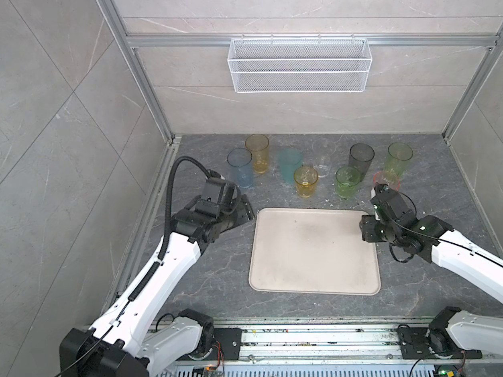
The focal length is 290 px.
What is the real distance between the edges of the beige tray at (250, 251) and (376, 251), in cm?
39.3
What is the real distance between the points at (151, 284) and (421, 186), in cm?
92.6
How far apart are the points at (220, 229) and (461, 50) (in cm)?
96.8
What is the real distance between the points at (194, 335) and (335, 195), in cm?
60.8
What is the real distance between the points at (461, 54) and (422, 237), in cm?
75.2
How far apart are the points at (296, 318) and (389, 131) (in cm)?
83.6
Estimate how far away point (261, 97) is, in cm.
112.9
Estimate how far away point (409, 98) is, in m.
1.141
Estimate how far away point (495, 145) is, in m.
0.991
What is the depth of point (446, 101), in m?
1.162
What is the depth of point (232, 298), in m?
0.824
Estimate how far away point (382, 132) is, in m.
1.266
